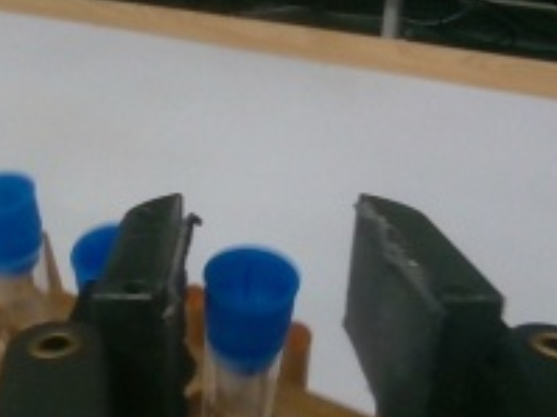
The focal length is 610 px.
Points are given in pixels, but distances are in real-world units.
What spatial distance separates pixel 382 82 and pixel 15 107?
0.249 metres

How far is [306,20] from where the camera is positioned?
1993 millimetres

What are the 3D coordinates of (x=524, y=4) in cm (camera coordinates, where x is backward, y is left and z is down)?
(-207.2, -78.8, -66.2)

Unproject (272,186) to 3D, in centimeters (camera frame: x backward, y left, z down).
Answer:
(-33.1, 0.4, -1.2)

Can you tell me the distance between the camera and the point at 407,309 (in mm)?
79

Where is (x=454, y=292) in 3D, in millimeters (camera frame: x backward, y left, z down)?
(-72, -20, 10)

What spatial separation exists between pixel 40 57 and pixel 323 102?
226 mm

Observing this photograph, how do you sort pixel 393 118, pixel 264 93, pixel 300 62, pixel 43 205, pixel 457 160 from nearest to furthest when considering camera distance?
pixel 43 205 < pixel 457 160 < pixel 393 118 < pixel 264 93 < pixel 300 62

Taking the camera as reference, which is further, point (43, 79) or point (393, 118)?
point (43, 79)

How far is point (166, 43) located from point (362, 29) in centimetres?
158.7

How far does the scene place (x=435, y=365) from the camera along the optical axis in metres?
0.073

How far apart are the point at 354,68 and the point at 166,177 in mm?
171

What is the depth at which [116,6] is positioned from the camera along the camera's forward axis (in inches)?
23.04

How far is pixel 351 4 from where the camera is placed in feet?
6.934

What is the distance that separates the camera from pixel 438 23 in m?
1.963

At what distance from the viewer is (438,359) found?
0.073 metres

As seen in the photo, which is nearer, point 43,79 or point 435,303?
point 435,303

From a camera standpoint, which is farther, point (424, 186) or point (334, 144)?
point (334, 144)

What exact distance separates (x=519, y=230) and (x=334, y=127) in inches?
4.85

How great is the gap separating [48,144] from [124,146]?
0.159 feet

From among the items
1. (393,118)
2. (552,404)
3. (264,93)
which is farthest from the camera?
(264,93)

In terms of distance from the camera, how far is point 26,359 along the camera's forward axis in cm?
6.1

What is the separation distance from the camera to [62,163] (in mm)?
346
